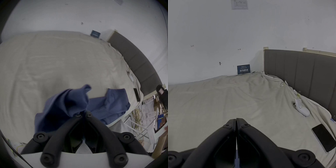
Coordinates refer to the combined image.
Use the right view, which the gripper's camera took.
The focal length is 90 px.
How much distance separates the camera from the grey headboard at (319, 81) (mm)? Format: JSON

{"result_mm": 446}

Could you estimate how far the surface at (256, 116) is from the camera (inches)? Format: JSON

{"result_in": 18.8}

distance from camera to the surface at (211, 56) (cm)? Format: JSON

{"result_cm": 108.0}

